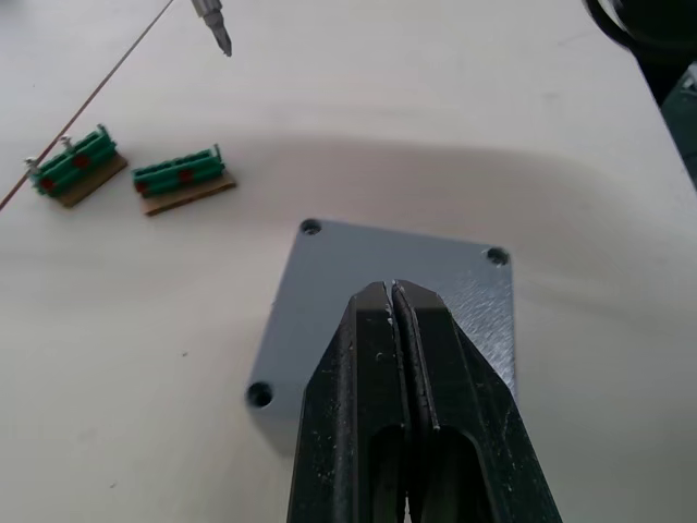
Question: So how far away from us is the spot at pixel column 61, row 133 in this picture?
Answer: 0.270 m

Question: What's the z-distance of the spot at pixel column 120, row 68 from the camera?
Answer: 0.317 m

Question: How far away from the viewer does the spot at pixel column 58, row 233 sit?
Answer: 0.226 m

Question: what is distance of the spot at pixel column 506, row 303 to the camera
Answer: 0.137 m

